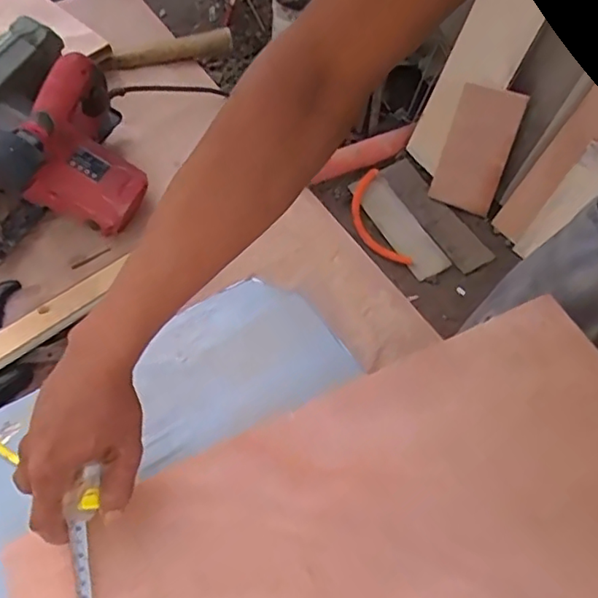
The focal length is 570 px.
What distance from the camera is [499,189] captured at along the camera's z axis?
1432 mm

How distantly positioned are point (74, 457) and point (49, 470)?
0.02 meters

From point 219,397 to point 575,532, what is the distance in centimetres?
33.4

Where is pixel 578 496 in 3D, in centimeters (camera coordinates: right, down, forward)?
(24.0, 17.0, 48.9)

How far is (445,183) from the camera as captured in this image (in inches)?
58.03

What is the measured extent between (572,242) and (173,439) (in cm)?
46.3

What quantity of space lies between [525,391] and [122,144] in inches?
24.00

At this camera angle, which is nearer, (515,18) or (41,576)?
(41,576)

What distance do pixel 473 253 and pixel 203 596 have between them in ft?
3.83

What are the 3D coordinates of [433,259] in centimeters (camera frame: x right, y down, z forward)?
(33.6, -9.9, 142.3)

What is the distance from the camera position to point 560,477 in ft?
1.64

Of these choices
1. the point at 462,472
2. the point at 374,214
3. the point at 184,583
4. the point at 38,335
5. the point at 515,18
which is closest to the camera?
the point at 184,583

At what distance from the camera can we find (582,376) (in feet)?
1.79

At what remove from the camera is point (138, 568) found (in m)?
0.45

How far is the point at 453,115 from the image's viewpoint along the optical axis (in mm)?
1388

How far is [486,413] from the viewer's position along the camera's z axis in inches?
20.51

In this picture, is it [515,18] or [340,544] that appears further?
[515,18]

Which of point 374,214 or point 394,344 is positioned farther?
point 374,214

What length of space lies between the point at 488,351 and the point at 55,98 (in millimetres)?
521

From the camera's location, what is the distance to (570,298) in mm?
606

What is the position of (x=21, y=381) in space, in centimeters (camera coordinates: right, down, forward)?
(-28.7, 8.5, 58.9)

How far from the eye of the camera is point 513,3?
4.013 feet

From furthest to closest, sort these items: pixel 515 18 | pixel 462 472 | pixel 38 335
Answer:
pixel 515 18, pixel 38 335, pixel 462 472
